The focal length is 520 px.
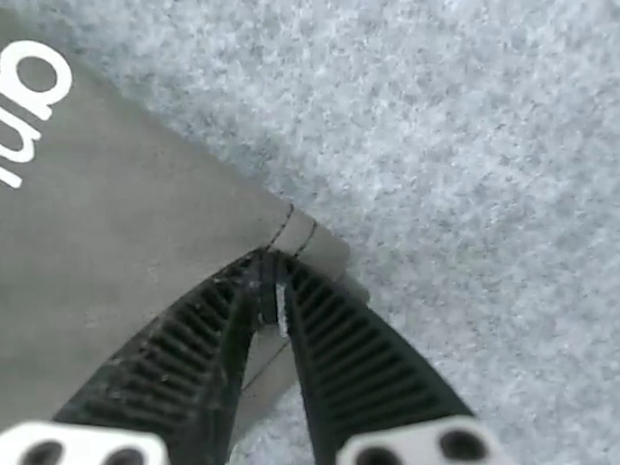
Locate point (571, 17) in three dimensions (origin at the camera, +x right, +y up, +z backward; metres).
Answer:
(0.060, 0.049, -0.121)

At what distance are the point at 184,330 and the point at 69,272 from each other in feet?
0.17

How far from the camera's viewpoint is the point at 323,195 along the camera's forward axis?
0.442 ft

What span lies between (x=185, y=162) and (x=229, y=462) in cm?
10.1

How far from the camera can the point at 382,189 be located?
0.443 feet

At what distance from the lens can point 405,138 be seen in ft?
0.43

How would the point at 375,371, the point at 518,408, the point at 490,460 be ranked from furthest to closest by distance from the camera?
1. the point at 518,408
2. the point at 375,371
3. the point at 490,460

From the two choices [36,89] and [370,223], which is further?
[370,223]

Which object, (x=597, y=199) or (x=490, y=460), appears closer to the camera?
(x=490, y=460)

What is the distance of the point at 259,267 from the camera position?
12.7cm

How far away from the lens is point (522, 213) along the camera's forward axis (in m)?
0.14

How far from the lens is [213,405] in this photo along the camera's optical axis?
0.09m

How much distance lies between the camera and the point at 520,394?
0.17 metres

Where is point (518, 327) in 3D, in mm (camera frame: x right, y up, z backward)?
(60, -27, -155)

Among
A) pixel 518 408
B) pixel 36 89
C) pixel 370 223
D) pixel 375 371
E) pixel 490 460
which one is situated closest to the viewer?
pixel 490 460

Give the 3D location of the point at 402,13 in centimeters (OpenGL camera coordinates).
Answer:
(2.1, 5.0, -11.8)

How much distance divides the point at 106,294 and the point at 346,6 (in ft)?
0.32

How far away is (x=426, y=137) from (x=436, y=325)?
5.6 cm

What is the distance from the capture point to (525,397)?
0.544 ft

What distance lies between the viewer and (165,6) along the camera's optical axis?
0.12 meters

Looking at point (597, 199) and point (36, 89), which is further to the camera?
point (597, 199)

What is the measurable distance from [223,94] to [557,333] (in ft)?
0.38
